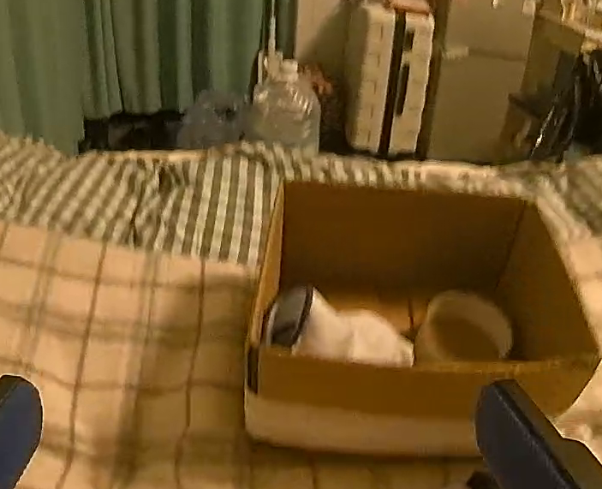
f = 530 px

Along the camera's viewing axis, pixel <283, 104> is 68.0 inches out.
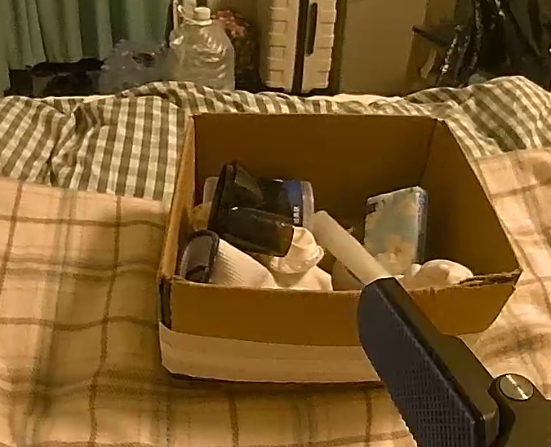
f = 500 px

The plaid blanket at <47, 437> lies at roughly 11.1 inches from the camera.
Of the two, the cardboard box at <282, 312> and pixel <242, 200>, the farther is pixel <242, 200>.
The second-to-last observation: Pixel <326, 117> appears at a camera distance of 84.7 inches.
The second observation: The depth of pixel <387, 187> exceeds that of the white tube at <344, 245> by 2.6 inches.
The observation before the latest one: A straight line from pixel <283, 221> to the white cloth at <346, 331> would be 5.6 inches long.
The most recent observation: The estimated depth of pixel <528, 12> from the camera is 51.0 inches.
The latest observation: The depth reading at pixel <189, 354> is 11.7 inches.
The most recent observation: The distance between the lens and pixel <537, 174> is 18.6 inches.
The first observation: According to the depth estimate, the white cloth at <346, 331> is 12.8 inches from the camera.
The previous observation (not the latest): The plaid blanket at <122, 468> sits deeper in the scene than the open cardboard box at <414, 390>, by 1.8 inches.
